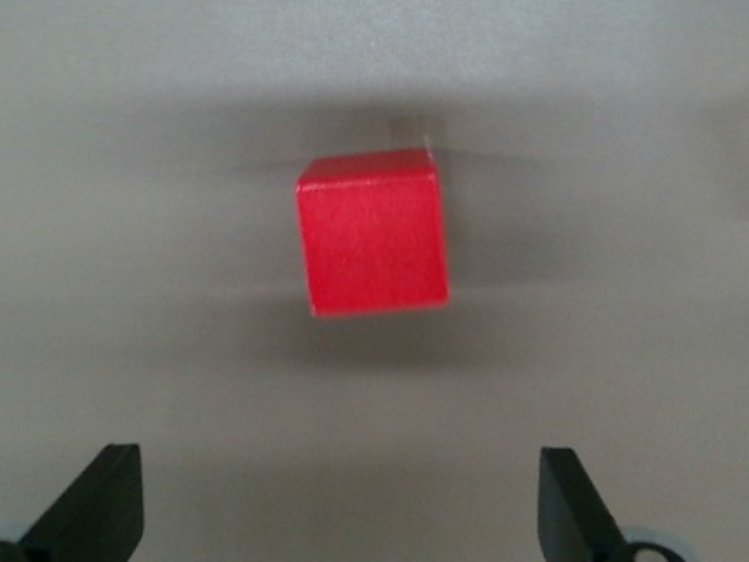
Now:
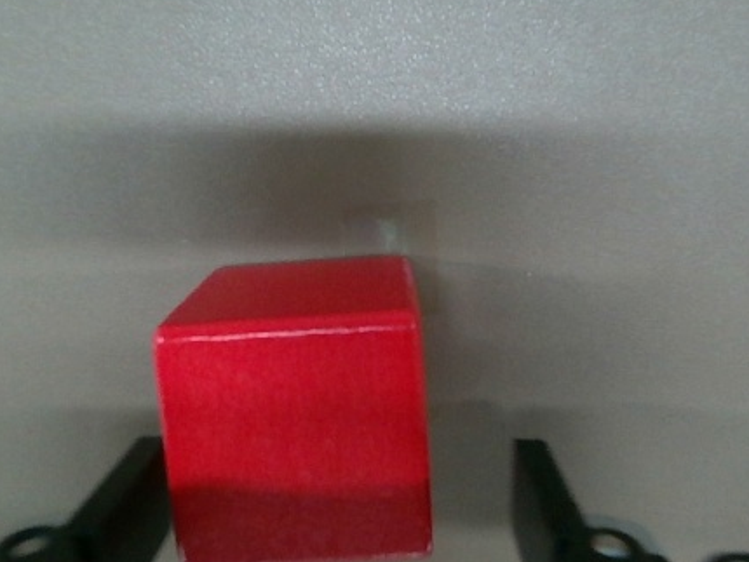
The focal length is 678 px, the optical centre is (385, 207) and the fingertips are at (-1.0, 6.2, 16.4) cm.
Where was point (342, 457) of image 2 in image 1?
[397, 247]
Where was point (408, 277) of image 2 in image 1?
[430, 157]
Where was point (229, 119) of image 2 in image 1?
[317, 67]
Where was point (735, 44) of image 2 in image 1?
[630, 7]
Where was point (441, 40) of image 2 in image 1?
[446, 13]
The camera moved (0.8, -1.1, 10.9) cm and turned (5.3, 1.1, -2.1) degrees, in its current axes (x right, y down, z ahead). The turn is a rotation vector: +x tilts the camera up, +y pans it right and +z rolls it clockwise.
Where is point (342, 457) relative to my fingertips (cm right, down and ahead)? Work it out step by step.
In image 1: (397, 247)
Lens distortion: small
With the camera's turn undone = (397, 247) rotated by (-5.3, -1.1, 2.1) degrees = (381, 311)
Disparity in y = 311 - 457 = -146 px
Pixels from centre = 311 - 207 = 104 px
Depth = (focal length * move down - pixels from centre * move ahead) / disparity = (678 * (-1.1) - 104 * 10.9) / (-146) = (-745.8 - 1133.6) / (-146) = -1879.4 / (-146) = 12.9 cm
Right of the camera = (x - centre x) * depth / focal length = (342 - 385) * 12.9 / 678 = -0.8 cm
Down from the camera = (y - centre y) * depth / focal length = (457 - 207) * 12.9 / 678 = 4.8 cm
Offset = (right, down, depth) - fingertips = (-0.8, 4.8, 12.9) - (-1.0, 6.2, 16.4) = (0.2, -1.4, -3.5) cm
Is that point where the fingertips would close? maybe
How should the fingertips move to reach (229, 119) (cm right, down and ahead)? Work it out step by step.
In image 1: (317, 67)
Lens distortion: small
With the camera's turn undone = (317, 67) rotated by (-5.3, -1.1, 2.1) degrees = (309, 129)
Disparity in x = 309 - 229 = 80 px
Pixels from centre = 309 - 385 = -76 px
Depth = (focal length * move right - pixels from centre * move ahead) / disparity = (678 * 0.8 - (-76) * 10.9) / 80 = (542.4 - (-828.4)) / 80 = 1370.8 / 80 = 17.1 cm
Right of the camera = (x - centre x) * depth / focal length = (229 - 385) * 17.1 / 678 = -3.9 cm
Down from the camera = (y - centre y) * depth / focal length = (119 - 207) * 17.1 / 678 = -2.2 cm
Offset = (right, down, depth) - fingertips = (-3.9, -2.2, 17.1) - (-1.0, 6.2, 16.4) = (-2.9, -8.4, 0.7) cm
Is that point where the fingertips would close? no
